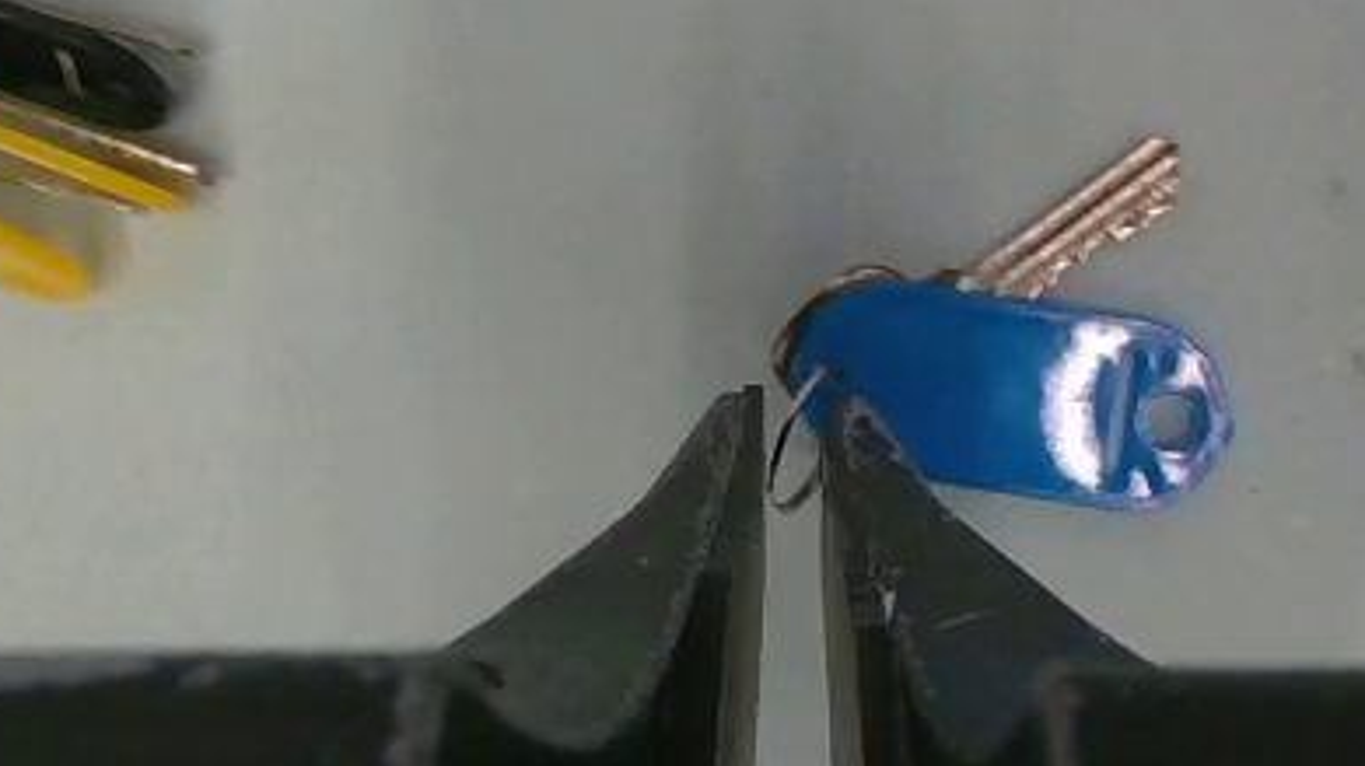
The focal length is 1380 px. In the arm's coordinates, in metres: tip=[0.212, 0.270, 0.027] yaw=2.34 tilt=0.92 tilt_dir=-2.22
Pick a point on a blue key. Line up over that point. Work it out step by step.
Blue key: pixel (1041, 400)
Where the gripper would land: (820, 420)
Offset right in the image ~ 0.026 m
Offset up in the image ~ 0.003 m
Image right, in the arm's axes = (cos(yaw), sin(yaw)) = (cos(2.34), sin(2.34)) = (-0.696, 0.718)
Image up, in the arm's axes = (-sin(yaw), cos(yaw)) = (-0.718, -0.696)
Move = offset right * image right + offset up * image up = 0.026 * (-0.696, 0.718) + 0.003 * (-0.718, -0.696) = (-0.020, 0.017) m
Goal = tip + move = (0.212, 0.270) + (-0.020, 0.017) = (0.192, 0.287) m
Length of the move = sqrt((-0.020)**2 + 0.017**2) = 0.026 m
Lined up before the move (within 0.02 m)? 0.026 >= 0.02, so no
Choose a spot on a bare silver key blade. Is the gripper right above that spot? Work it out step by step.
Bare silver key blade: pixel (1118, 201)
Where the gripper would land: (820, 420)
Offset right in the image ~ 0.035 m
Offset up in the image ~ 0.026 m
Image right, in the arm's axes = (cos(yaw), sin(yaw)) = (cos(2.34), sin(2.34)) = (-0.696, 0.718)
Image up, in the arm's axes = (-sin(yaw), cos(yaw)) = (-0.718, -0.696)
Move = offset right * image right + offset up * image up = 0.035 * (-0.696, 0.718) + 0.026 * (-0.718, -0.696) = (-0.043, 0.007) m
Goal = tip + move = (0.212, 0.270) + (-0.043, 0.007) = (0.169, 0.277) m
Length of the move = sqrt((-0.043)**2 + 0.007**2) = 0.044 m
Lined up (within 0.02 m)? 0.044 >= 0.02, so no
